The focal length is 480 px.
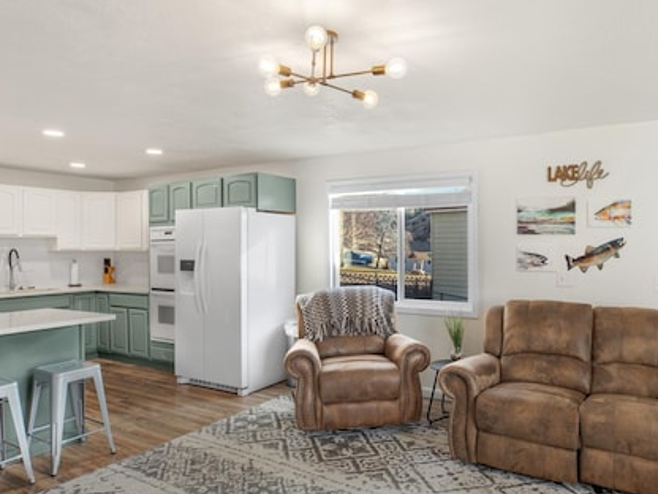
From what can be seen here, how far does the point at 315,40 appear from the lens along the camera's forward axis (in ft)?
6.19

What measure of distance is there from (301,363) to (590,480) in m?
1.99

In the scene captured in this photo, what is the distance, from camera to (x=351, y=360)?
3839 mm

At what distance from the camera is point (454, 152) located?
4.30 m

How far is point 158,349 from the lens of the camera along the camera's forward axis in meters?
5.65

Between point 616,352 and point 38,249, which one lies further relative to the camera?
point 38,249

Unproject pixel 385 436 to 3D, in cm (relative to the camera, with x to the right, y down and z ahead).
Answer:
(43, 140, 352)

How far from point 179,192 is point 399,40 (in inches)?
151

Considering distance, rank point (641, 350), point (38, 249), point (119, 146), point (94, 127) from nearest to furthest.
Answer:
point (641, 350) → point (94, 127) → point (119, 146) → point (38, 249)

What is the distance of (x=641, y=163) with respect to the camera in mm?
3448

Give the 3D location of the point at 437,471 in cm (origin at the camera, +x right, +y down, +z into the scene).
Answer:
(68, 139, 294)

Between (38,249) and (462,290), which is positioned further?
(38,249)

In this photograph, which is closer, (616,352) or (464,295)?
(616,352)

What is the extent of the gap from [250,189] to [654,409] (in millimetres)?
3803

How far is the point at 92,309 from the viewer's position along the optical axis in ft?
20.8

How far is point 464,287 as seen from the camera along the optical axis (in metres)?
4.36

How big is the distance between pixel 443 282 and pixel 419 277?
0.87ft

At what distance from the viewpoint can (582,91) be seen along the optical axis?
2801mm

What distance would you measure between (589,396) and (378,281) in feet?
7.87

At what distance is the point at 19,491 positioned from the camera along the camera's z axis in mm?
2908

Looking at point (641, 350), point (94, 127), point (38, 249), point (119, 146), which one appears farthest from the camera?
point (38, 249)

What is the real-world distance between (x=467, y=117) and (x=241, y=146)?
220cm

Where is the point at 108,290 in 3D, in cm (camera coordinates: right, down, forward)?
(-268, 53, 619)
